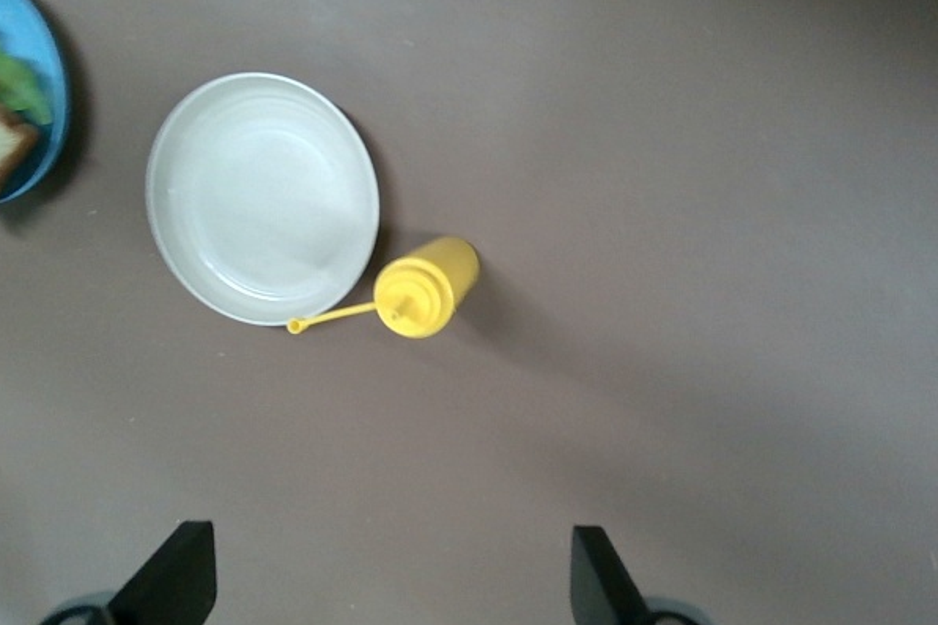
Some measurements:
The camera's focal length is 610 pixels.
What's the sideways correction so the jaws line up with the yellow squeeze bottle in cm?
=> 0.4 cm right
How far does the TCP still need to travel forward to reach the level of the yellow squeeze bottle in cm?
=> About 19.1 cm
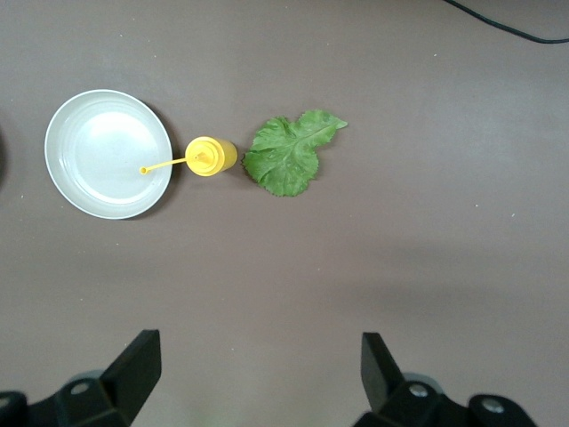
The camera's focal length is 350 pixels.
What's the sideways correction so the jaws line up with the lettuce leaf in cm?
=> 0.6 cm right
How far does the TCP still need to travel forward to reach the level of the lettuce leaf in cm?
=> About 39.2 cm
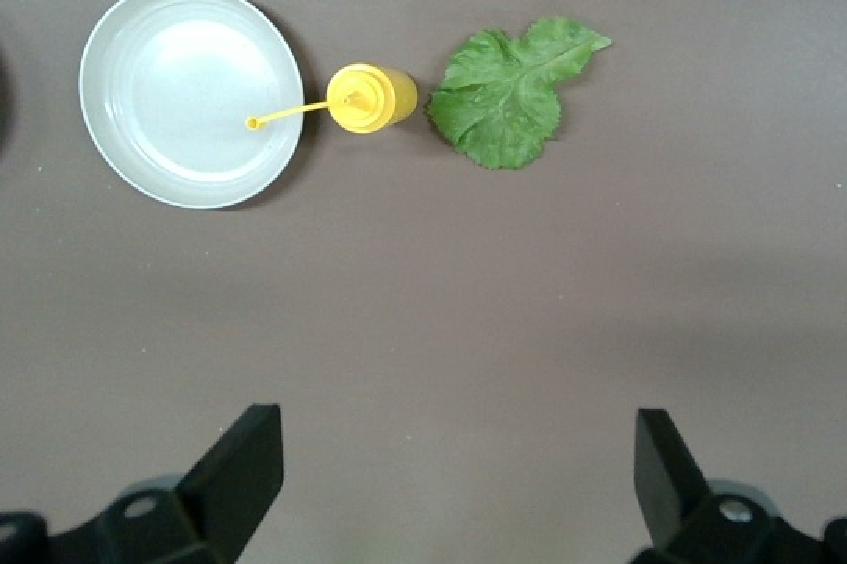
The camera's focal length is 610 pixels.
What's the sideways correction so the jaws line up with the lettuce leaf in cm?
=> 0.6 cm right
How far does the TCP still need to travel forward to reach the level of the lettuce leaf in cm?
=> About 39.3 cm
